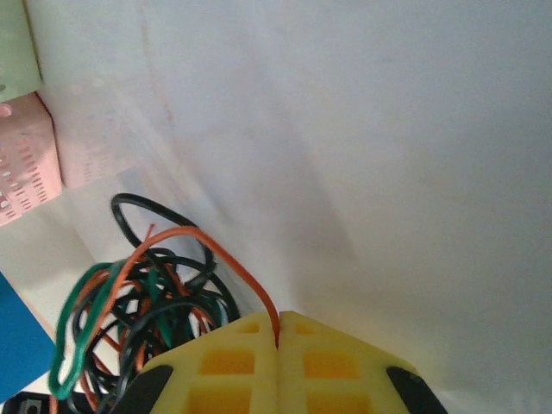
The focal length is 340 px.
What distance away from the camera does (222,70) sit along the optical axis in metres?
0.069

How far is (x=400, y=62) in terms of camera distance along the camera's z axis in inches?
1.65

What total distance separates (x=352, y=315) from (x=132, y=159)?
0.111 meters

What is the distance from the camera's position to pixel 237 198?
0.091 meters

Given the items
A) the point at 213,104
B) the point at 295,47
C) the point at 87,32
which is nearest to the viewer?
the point at 295,47

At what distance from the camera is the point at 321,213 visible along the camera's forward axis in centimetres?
6.8

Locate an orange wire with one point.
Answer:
(226, 257)

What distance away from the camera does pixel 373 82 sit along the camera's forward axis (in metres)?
0.046

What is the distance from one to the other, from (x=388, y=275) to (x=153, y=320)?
86 millimetres

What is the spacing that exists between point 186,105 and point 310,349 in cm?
6.5

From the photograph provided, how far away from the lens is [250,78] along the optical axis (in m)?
0.064

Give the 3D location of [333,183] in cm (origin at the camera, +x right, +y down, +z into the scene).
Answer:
(1.1, -0.4, 6.1)

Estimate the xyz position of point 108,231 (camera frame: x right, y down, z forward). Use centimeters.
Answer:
(-14.9, 2.2, 30.4)

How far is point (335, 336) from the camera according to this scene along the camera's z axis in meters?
0.075

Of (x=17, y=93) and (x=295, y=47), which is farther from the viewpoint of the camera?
(x=17, y=93)

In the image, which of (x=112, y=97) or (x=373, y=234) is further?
(x=112, y=97)

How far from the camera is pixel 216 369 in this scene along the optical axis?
72mm

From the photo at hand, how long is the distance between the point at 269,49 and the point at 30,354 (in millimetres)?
755
